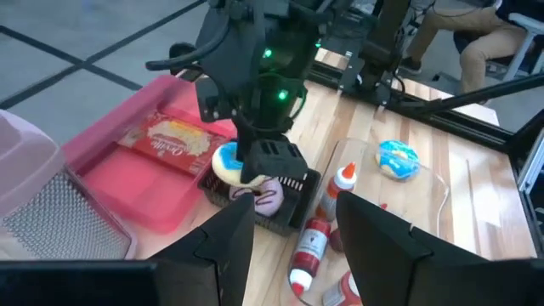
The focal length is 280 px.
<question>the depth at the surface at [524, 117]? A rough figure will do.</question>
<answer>I'd estimate 2.25 m.</answer>
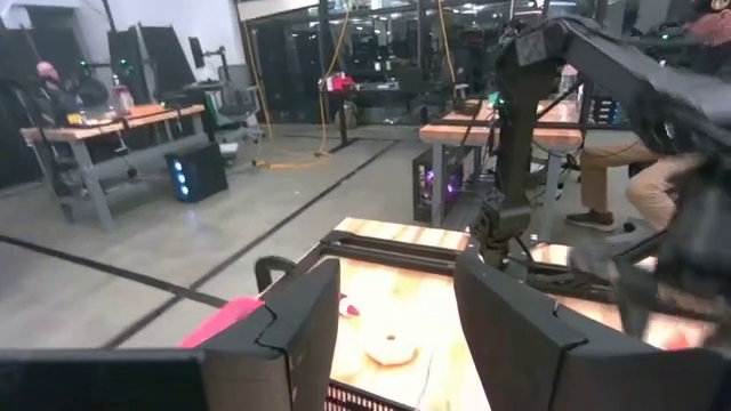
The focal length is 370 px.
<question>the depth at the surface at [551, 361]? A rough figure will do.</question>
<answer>I'd estimate 0.06 m.</answer>
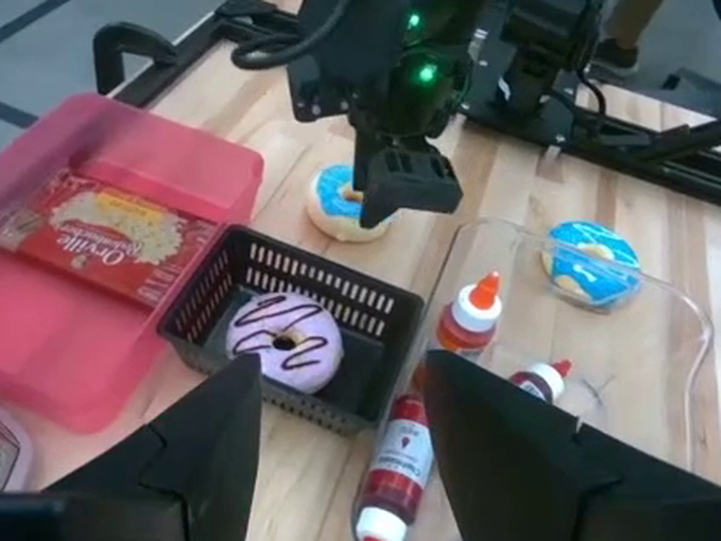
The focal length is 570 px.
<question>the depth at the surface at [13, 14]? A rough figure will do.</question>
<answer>I'd estimate 2.16 m.</answer>
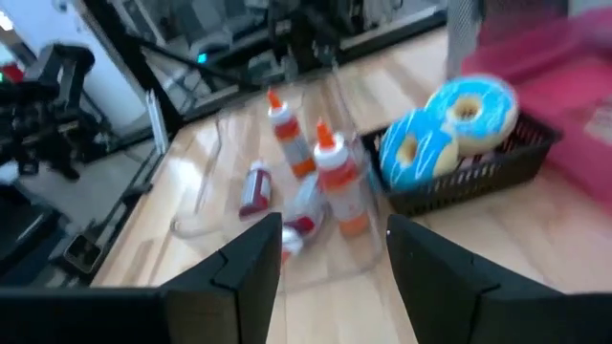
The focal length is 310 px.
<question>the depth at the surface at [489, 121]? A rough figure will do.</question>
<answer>I'd estimate 0.28 m.</answer>
